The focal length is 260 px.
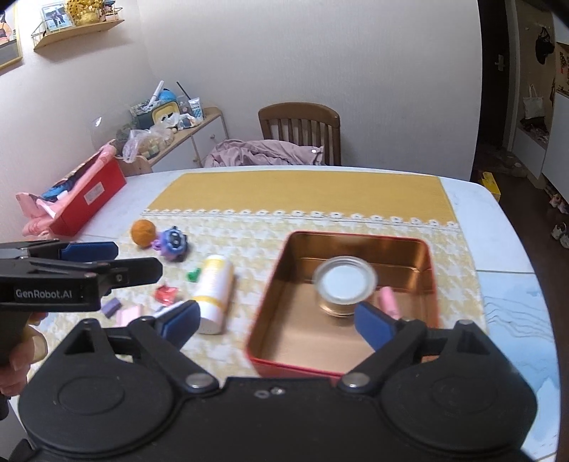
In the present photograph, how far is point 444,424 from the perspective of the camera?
0.036 metres

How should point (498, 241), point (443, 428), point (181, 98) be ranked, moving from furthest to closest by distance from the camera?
point (181, 98)
point (498, 241)
point (443, 428)

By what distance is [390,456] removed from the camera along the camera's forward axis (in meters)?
0.033

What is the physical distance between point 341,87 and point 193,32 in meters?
0.786

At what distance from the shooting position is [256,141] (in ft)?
3.716

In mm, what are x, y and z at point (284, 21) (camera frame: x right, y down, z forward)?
(25, -973, 862)

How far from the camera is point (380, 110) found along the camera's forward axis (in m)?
1.042

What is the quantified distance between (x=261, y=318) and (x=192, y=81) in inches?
52.91

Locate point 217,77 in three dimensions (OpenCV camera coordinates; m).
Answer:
(-0.309, -0.830, 1.116)

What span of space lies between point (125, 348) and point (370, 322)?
102mm

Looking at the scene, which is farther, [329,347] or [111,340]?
[329,347]

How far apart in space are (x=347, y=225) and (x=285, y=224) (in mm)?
109

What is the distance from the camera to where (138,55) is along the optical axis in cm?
97.7

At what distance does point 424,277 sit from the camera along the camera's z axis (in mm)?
291

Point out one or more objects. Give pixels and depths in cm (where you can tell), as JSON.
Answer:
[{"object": "red tin", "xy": [429, 274], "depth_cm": 27.0}, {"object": "pink tube", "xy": [388, 300], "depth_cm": 28.8}, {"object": "round clear-lidded jar", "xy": [346, 283]}, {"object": "wooden chair", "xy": [301, 130], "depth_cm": 117.4}, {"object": "red box", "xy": [87, 199], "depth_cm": 65.0}]

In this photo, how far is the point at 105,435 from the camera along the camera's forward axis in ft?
0.105

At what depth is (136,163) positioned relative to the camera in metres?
0.805

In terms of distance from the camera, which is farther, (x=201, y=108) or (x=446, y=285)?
(x=201, y=108)
